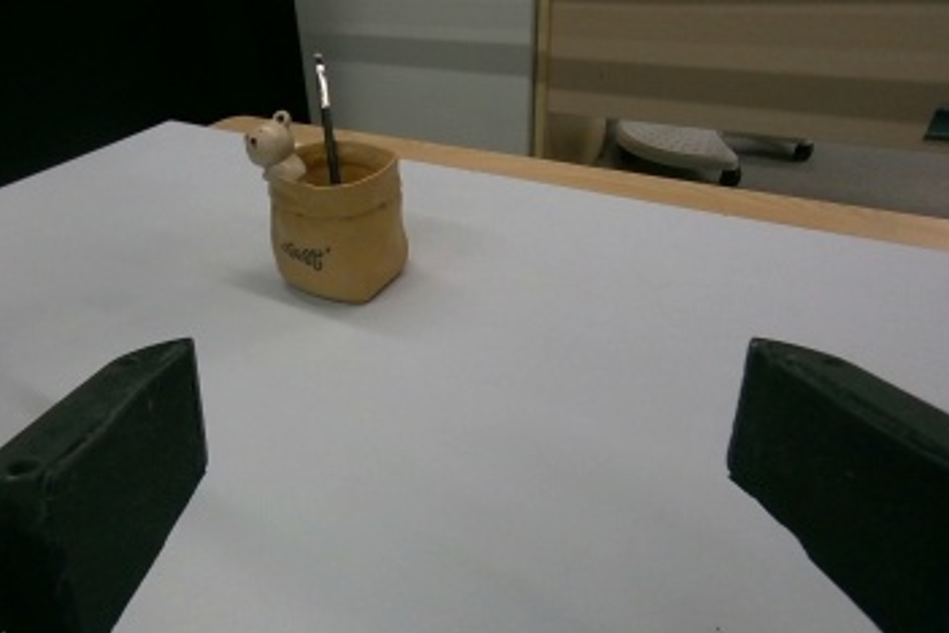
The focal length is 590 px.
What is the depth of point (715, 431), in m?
0.254
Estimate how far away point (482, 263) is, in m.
0.382
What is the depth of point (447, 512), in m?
0.233
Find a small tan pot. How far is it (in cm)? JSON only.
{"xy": [339, 244], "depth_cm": 33.0}
